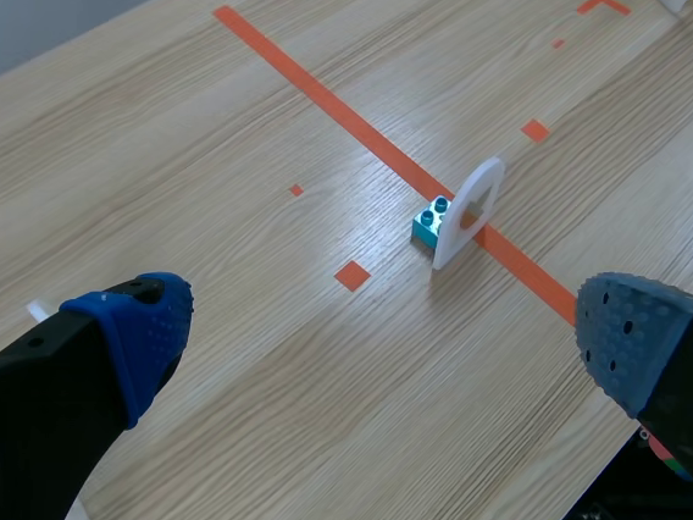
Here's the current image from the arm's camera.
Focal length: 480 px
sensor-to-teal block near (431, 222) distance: 36.0 centimetres.
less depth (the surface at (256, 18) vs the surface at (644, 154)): The surface at (644, 154).
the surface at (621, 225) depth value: 37.9 centimetres.
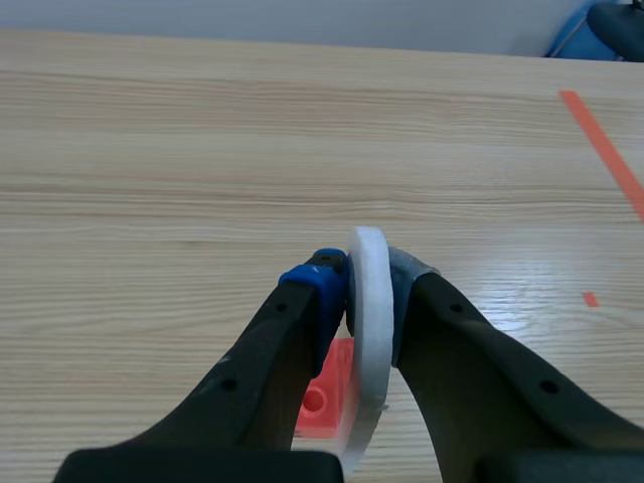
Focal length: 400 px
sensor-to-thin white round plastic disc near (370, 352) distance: 11.4 centimetres.
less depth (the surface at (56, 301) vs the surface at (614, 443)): The surface at (614, 443).
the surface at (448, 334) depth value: 10.5 centimetres.
